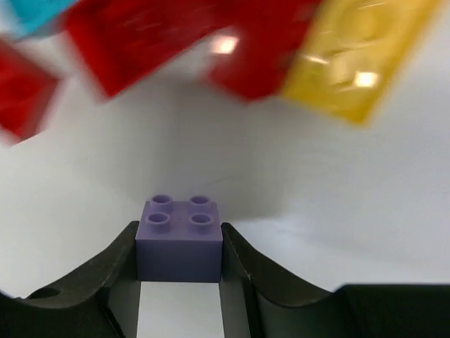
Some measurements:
Width of the lilac brick at pixel (x=178, y=238) greater than 8 centimetres? No
What's the camera's distance to the yellow brick at pixel (x=370, y=20)? 10.5 centimetres
Work out how far the lilac brick at pixel (x=178, y=238) is from the camera's viewpoint. 11.7 centimetres
